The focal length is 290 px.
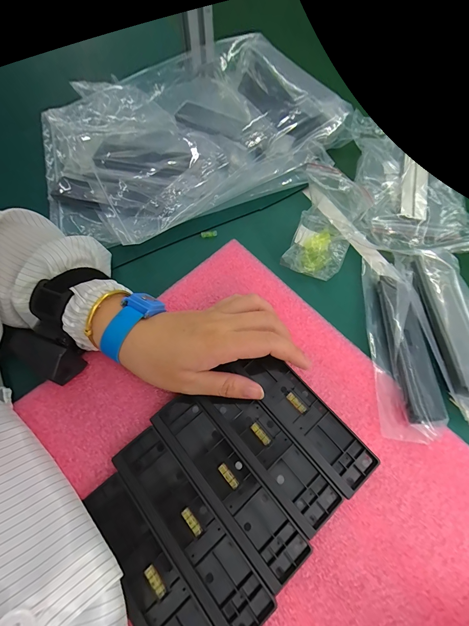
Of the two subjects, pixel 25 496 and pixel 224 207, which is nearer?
pixel 25 496

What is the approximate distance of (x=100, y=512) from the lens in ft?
0.76

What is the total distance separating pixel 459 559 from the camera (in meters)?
0.23

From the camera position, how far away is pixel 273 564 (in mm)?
221

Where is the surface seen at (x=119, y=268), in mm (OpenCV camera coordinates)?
(-142, -55, 361)

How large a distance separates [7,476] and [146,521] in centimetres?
10.8

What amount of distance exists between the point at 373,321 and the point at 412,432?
0.365 feet

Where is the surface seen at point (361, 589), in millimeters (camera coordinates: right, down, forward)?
(95, 207, 218)

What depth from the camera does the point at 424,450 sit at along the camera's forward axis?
25.5cm

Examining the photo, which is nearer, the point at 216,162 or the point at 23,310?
the point at 23,310

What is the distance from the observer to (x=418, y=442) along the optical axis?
25.7 cm

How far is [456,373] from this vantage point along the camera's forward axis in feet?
0.91

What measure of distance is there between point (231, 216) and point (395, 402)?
0.942ft

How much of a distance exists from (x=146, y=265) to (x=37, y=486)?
9.88 inches

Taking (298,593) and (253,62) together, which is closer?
(298,593)

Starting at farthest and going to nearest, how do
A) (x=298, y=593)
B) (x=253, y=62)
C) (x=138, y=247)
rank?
(x=253, y=62), (x=138, y=247), (x=298, y=593)

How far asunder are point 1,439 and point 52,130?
1.554 ft

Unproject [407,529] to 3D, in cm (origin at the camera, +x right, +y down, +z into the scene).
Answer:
(13.8, 17.3, 23.2)

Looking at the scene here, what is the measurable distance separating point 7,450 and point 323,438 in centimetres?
24.5

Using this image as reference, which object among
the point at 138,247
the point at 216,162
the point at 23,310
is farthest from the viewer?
the point at 216,162

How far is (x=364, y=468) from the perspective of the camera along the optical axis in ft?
0.80

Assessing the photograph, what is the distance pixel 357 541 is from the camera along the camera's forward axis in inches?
9.06

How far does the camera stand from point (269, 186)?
1.295 feet
